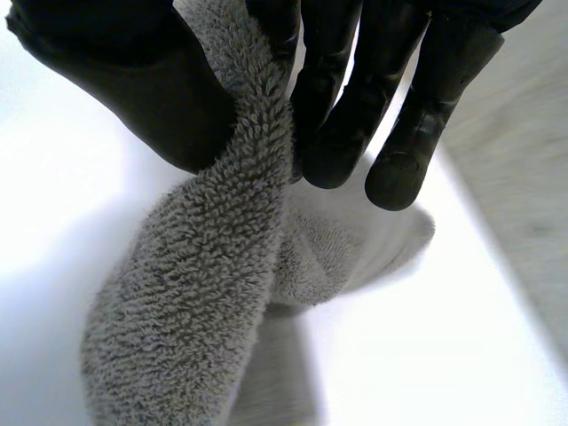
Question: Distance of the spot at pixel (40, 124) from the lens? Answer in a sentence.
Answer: The estimated depth of the spot at pixel (40, 124) from the camera is 21.3 cm.

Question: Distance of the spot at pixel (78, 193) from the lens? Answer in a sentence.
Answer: The estimated depth of the spot at pixel (78, 193) from the camera is 20.7 cm.

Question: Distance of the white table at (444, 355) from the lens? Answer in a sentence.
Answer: The estimated depth of the white table at (444, 355) from the camera is 35.3 cm.

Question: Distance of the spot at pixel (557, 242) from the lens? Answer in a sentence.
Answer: The estimated depth of the spot at pixel (557, 242) from the camera is 53.0 cm.

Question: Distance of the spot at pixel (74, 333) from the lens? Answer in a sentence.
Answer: The estimated depth of the spot at pixel (74, 333) from the camera is 17.8 cm.

